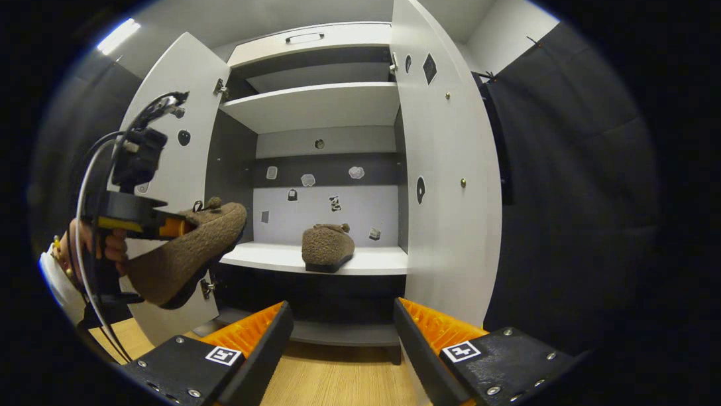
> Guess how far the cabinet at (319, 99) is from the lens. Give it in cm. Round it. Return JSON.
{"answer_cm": 49}
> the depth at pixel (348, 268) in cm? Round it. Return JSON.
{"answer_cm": 40}
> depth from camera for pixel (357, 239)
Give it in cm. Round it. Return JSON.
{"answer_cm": 69}
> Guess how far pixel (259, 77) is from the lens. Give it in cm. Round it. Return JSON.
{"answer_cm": 53}
